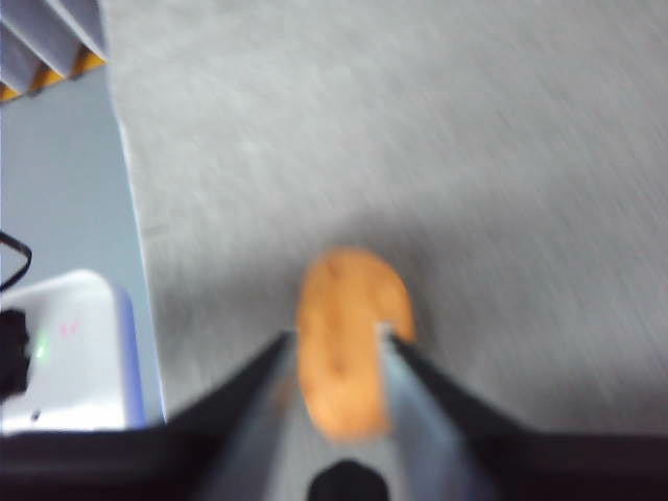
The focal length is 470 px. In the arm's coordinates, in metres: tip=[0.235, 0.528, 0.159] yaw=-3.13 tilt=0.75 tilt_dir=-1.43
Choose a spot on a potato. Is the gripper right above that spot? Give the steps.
Potato: at (351, 340)
Spot straight below the gripper: (363, 376)
Gap right in the image ≈ -0.005 m
Gap up in the image ≈ 0.015 m
Image right, in the arm's axes = (cos(yaw), sin(yaw)) = (cos(-3.13), sin(-3.13)) = (-1.000, -0.012)
Image up, in the arm's axes = (-sin(yaw), cos(yaw)) = (0.012, -1.000)
Move = gap right × image right + gap up × image up = -0.005 × (-1.000, -0.012) + 0.015 × (0.012, -1.000) = (0.005, -0.015) m
Goal = tip + move = (0.235, 0.528) + (0.005, -0.015) = (0.240, 0.513) m
Length of the move = √(0.005² + (-0.015)²) = 0.016 m
Lined up (within 0.02 m)? 0.016 < 0.02, so yes
